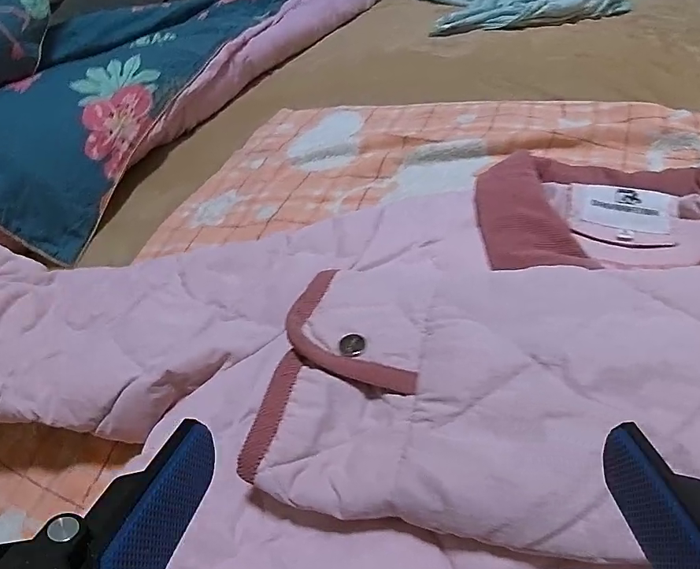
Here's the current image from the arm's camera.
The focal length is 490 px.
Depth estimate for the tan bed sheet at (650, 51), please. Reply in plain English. Its depth is about 63.8cm.
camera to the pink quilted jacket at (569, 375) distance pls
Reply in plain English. It's roughly 20.2cm from the lens.
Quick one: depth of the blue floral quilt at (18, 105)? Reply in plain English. Roughly 53.2cm.
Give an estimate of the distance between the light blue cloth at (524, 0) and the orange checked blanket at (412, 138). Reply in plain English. Around 65.0cm, point to point.
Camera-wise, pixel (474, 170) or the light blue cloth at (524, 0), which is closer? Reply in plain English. Pixel (474, 170) is nearer.
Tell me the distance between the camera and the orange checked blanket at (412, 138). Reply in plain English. Roughly 50.8cm from the viewpoint.
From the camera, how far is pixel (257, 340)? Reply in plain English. Maybe 29.9cm.
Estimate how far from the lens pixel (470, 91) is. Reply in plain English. That's 60.5cm.
